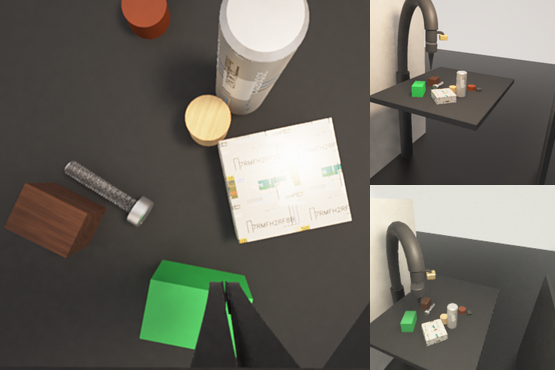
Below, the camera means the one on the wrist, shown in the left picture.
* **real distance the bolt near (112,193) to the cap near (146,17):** 180 mm
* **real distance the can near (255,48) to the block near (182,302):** 207 mm
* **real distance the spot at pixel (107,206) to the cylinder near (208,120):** 146 mm
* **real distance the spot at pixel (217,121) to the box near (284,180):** 85 mm
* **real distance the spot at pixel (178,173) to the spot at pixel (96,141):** 96 mm
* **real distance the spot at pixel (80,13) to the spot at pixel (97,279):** 293 mm
